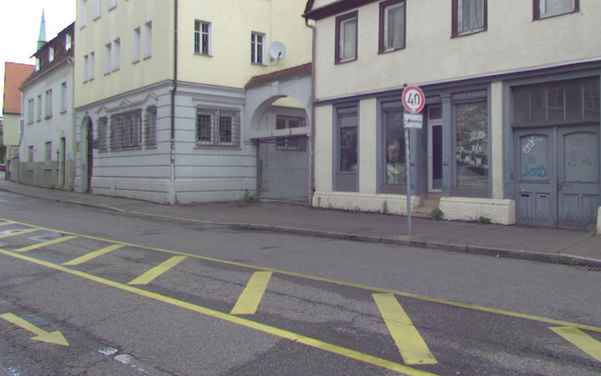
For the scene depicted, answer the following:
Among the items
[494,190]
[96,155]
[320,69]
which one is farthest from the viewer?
[96,155]

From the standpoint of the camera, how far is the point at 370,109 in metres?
15.5

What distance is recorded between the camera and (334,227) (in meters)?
12.6

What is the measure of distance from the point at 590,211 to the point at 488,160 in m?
2.72

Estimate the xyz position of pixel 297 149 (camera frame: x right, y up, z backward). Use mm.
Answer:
(-82, 1397, -19290)

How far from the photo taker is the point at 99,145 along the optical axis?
2539cm

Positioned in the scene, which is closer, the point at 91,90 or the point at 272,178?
the point at 272,178

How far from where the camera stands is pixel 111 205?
20.2 meters

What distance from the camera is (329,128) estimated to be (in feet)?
55.9

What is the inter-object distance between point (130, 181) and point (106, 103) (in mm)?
4696

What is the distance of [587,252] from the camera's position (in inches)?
337

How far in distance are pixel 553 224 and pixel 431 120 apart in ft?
14.6

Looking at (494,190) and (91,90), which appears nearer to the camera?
(494,190)

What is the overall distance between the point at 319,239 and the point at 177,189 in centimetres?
955

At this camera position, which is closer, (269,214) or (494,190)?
(494,190)

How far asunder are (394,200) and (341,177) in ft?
8.17

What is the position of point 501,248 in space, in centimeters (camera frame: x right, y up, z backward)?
(374, -108, -929)

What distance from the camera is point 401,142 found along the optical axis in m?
14.9

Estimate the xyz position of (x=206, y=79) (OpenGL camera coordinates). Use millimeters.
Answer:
(-3624, 4111, -19991)

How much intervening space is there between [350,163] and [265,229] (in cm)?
459

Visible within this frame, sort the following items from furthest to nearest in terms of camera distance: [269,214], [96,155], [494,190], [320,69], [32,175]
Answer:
[32,175], [96,155], [320,69], [269,214], [494,190]

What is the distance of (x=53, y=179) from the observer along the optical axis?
3208 cm

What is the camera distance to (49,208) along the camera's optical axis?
20477mm
